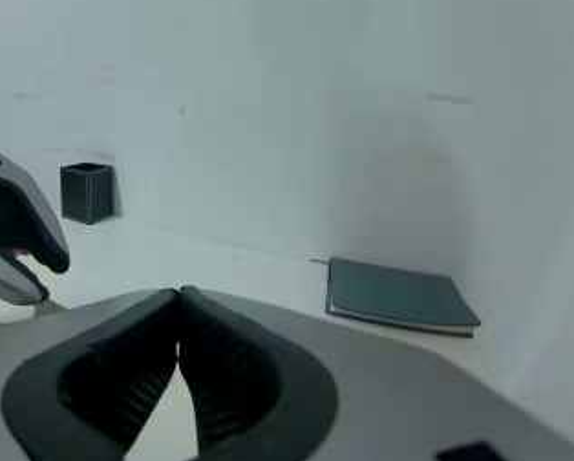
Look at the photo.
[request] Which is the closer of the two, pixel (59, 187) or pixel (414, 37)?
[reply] Closer: pixel (414, 37)
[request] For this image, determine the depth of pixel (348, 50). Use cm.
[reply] 44 centimetres.
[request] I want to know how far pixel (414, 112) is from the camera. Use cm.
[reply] About 47 centimetres.
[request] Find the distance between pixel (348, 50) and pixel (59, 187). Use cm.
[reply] My estimate is 79 centimetres.
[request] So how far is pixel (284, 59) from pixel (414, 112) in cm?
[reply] Best guess: 25 centimetres.
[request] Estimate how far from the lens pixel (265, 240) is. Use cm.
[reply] I'd estimate 57 centimetres.
